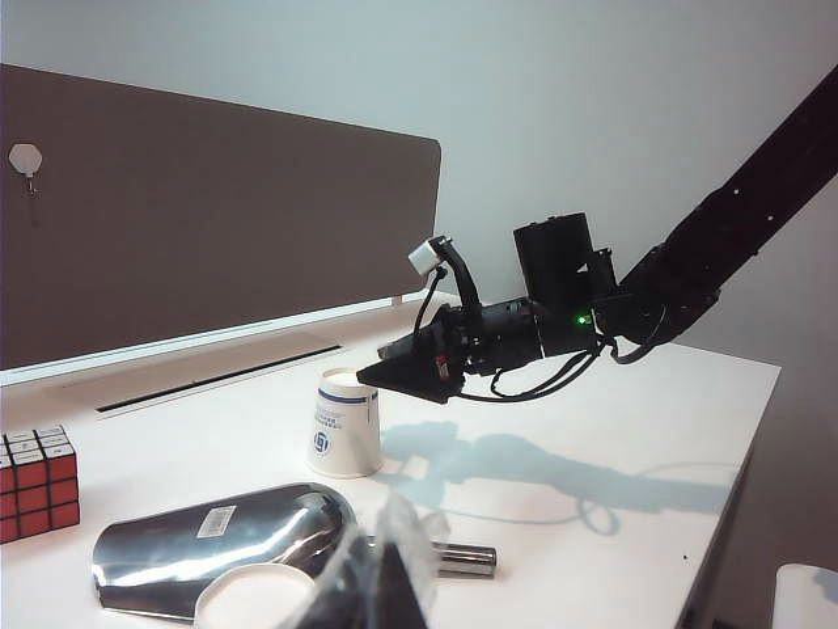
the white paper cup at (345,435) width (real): 5.9 centimeters.
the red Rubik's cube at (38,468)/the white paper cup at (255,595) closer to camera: The white paper cup.
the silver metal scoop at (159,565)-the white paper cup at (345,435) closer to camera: The silver metal scoop.
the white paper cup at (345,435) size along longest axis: 10.0 centimeters.
